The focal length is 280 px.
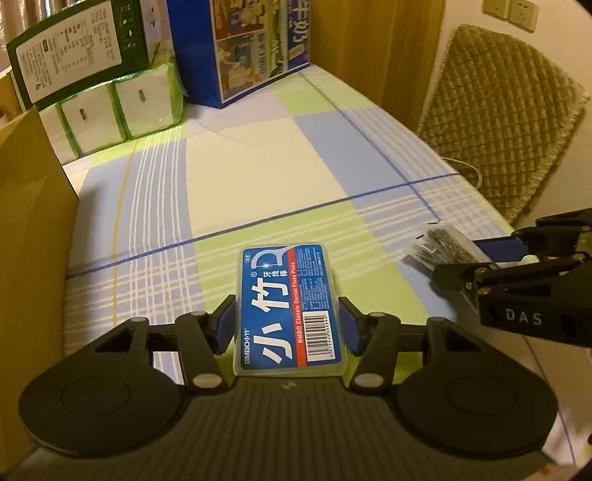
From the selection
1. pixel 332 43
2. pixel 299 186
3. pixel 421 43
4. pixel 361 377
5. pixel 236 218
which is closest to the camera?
pixel 361 377

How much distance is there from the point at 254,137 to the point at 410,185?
19.2cm

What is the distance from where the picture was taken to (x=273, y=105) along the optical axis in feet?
1.262

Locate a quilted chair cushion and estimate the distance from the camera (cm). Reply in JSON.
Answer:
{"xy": [492, 111], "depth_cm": 50.6}

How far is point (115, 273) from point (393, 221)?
9.78 inches

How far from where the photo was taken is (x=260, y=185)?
266 mm

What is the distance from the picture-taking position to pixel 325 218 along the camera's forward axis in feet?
0.784

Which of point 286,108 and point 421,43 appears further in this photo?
point 421,43

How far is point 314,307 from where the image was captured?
135mm

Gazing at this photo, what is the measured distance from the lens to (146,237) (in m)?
0.224

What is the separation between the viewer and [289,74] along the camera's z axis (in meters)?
0.481

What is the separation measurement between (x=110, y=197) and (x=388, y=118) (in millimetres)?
385

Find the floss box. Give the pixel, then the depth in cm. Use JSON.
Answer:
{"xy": [290, 306], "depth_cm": 13.5}

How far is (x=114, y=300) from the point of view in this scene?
0.183m

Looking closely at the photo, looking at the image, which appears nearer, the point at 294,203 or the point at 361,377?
the point at 361,377

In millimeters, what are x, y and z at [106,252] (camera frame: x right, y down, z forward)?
(-167, 17, 212)

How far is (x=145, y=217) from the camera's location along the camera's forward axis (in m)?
0.239

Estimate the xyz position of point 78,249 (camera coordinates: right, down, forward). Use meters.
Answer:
(-0.205, 0.015, 0.213)

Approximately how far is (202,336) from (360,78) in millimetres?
761
